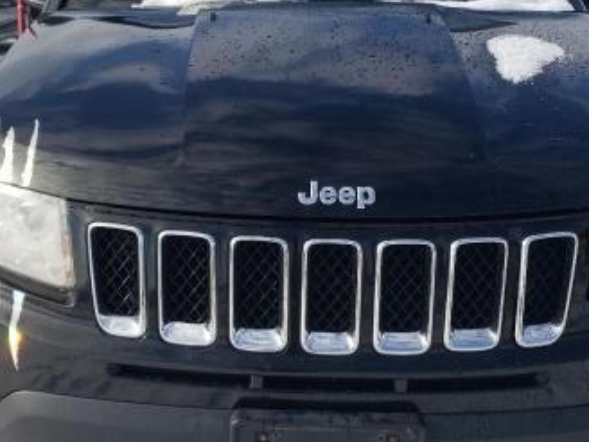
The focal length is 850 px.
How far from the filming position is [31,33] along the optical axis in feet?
8.08

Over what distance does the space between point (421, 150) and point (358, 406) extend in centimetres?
52

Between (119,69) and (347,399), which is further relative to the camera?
(119,69)

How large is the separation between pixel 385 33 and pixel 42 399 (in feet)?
4.03

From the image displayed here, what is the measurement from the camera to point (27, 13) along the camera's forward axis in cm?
475

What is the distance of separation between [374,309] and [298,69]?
0.64 m

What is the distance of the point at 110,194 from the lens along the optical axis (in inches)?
65.0

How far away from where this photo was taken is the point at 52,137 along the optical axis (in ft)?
5.79

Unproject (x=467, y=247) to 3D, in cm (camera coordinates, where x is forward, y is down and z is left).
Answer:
(163, 5, -33)

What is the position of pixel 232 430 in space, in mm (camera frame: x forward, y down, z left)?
(1613, 399, 118)

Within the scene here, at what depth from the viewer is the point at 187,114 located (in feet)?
5.91

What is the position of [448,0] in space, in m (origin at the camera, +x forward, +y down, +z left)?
(2.65, -0.68, -0.48)

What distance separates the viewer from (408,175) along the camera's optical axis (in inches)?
65.4

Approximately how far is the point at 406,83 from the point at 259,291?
618mm

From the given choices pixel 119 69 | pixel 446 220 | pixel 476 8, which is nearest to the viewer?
pixel 446 220

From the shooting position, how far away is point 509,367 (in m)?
1.66

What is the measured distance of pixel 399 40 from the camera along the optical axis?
2.15 meters

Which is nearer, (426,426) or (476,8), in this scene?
(426,426)

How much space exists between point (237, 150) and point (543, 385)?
767 millimetres

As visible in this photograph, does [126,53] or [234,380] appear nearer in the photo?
[234,380]

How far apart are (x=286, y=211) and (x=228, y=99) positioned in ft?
1.17

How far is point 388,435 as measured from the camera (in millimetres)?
1604

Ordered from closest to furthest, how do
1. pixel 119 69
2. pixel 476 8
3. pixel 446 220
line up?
pixel 446 220 < pixel 119 69 < pixel 476 8
